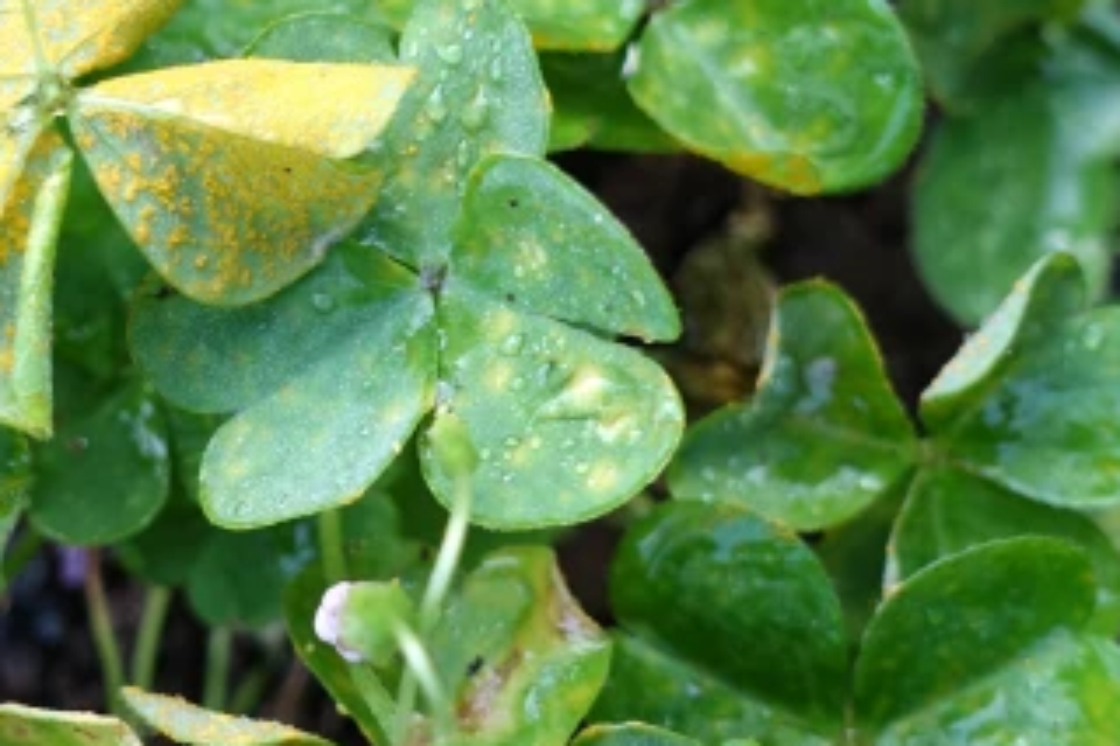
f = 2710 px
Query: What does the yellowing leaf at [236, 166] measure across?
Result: 15mm
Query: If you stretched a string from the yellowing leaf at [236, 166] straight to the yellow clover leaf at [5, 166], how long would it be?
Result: 13mm
